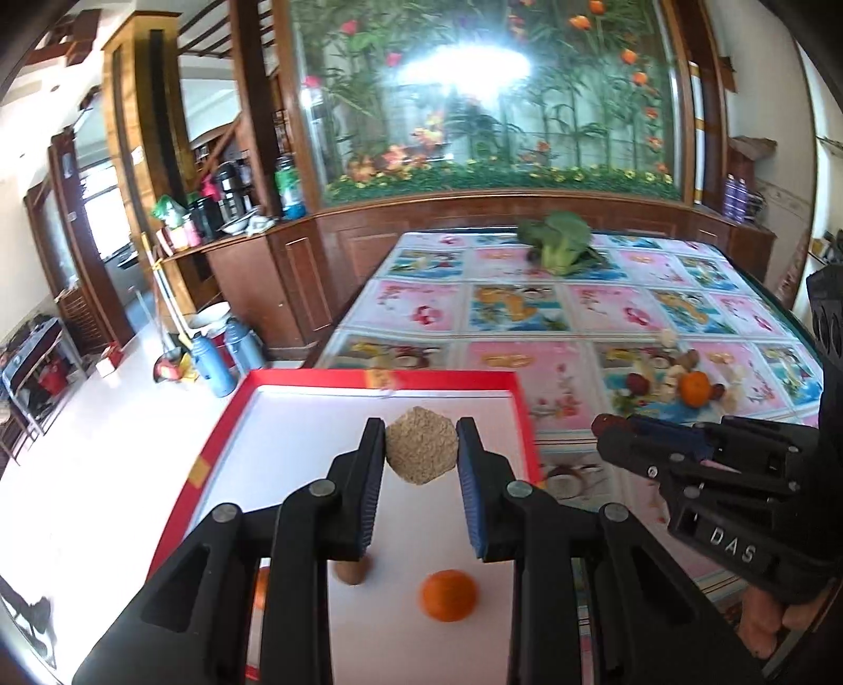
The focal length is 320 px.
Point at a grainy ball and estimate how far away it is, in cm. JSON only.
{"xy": [422, 438], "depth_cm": 10.9}
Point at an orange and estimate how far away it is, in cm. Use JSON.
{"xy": [449, 593], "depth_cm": 13.2}
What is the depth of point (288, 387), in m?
0.30
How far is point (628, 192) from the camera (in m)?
1.09
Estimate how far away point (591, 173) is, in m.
1.11
